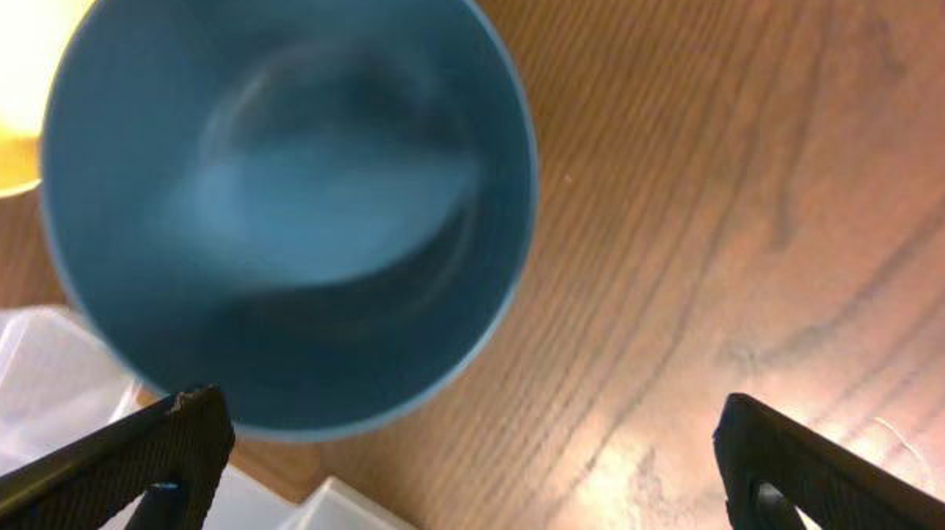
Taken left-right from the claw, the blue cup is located 7.8 centimetres to the left.
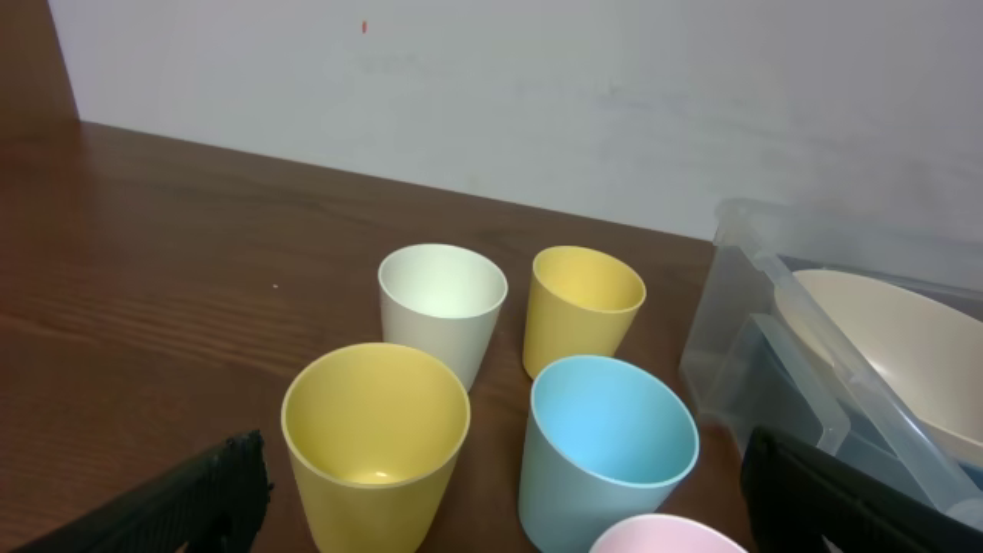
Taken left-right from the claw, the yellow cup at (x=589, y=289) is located 6.9 centimetres to the right.
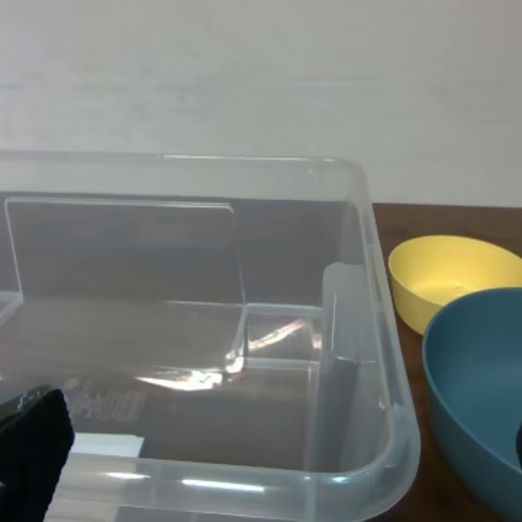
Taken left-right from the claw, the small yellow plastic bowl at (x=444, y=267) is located 14.9 centimetres to the right.
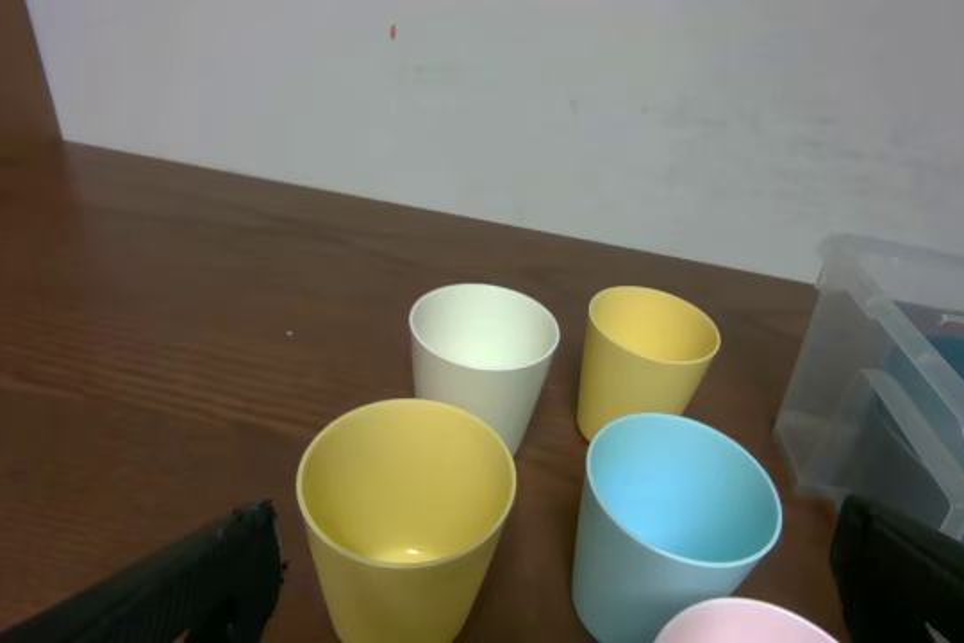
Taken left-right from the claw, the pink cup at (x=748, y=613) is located 7.3 centimetres to the right.
